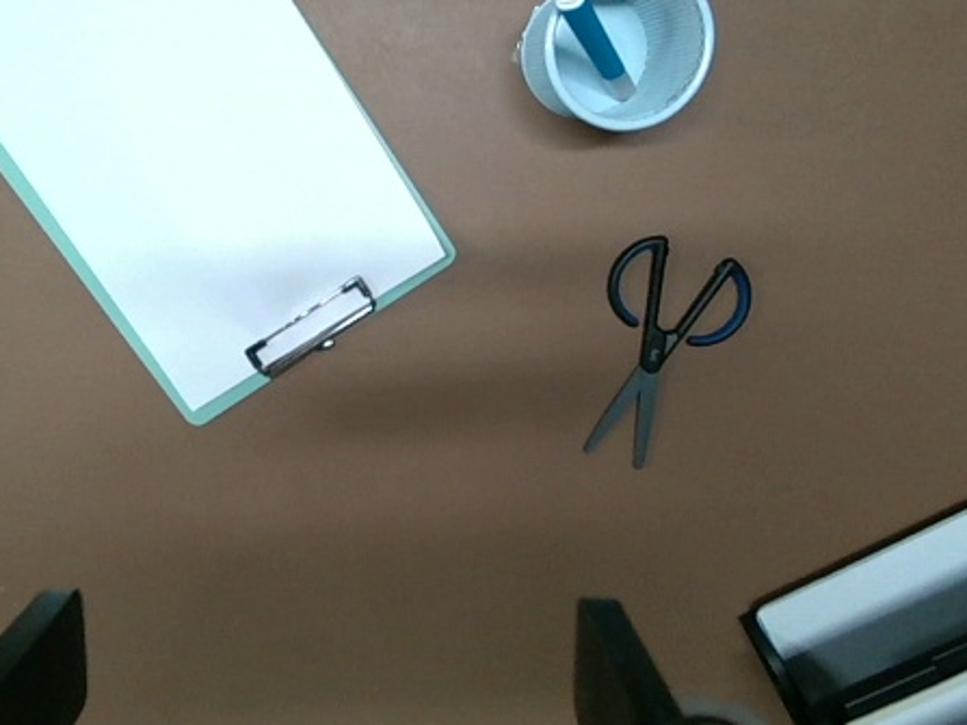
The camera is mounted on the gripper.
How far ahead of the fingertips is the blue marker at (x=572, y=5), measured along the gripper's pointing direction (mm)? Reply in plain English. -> Along where the gripper points, the separation between its tips and the blue marker at (x=572, y=5) is 276 mm.
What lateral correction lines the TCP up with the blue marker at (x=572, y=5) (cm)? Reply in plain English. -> The horizontal offset in the image from the tool tip to the blue marker at (x=572, y=5) is 10.3 cm right.
